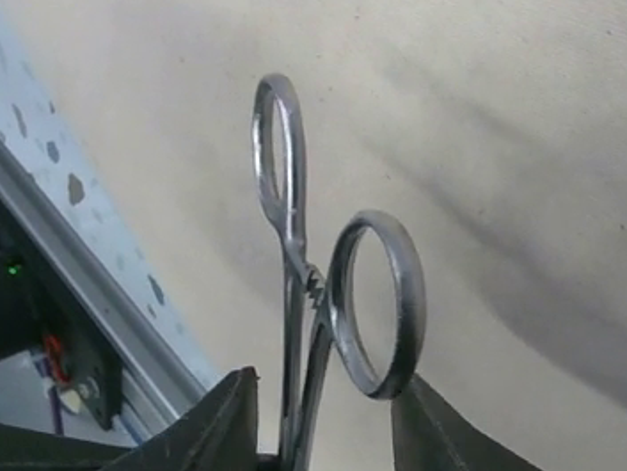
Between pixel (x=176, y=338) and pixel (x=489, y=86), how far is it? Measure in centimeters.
~21.4 cm
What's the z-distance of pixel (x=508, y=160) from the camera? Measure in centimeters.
Close to 15.0 cm.
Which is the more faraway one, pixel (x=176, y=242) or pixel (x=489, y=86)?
Pixel (x=176, y=242) is the farther one.
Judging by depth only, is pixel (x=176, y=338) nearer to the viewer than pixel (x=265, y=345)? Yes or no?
no
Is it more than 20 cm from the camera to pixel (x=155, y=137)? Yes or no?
yes
